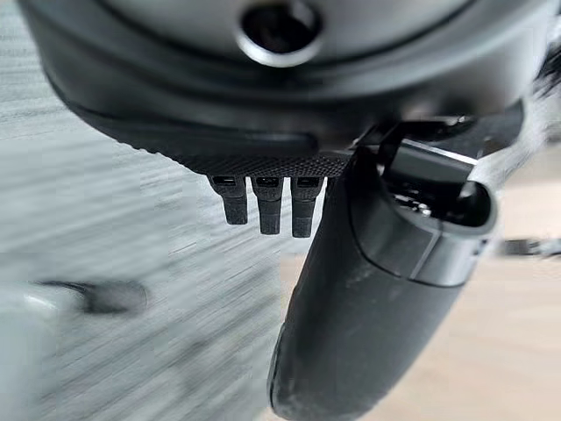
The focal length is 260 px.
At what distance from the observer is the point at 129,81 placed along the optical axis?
0.046 m

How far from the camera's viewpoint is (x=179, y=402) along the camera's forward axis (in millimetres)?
617

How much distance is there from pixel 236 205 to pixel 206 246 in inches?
21.08

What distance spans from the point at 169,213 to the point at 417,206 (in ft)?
2.089

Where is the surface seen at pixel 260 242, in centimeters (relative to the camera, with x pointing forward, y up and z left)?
(77.5, -6.5, 9.6)

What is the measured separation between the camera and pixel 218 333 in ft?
2.227

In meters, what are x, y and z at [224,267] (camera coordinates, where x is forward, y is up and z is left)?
(0.694, -0.122, 0.180)

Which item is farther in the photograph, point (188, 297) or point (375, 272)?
point (188, 297)

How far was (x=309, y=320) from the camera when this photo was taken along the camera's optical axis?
0.241 feet

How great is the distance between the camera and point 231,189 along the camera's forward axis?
0.143 metres

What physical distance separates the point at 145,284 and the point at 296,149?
2.079 feet

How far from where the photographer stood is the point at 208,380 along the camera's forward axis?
0.659 m

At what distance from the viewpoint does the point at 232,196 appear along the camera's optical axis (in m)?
0.154

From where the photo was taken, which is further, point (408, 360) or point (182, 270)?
point (182, 270)

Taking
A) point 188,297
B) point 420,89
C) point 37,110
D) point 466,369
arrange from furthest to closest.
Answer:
point 188,297 → point 37,110 → point 466,369 → point 420,89

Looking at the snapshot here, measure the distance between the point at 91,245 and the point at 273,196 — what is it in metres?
0.546

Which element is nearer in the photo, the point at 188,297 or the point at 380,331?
the point at 380,331

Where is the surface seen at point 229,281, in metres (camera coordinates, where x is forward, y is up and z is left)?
(0.701, -0.160, 0.170)

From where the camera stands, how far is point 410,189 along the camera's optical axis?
6.1cm

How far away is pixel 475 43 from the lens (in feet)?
0.127

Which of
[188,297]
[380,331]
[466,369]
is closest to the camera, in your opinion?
[380,331]

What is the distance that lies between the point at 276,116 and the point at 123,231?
62.2 centimetres

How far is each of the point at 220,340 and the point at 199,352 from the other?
0.183 ft
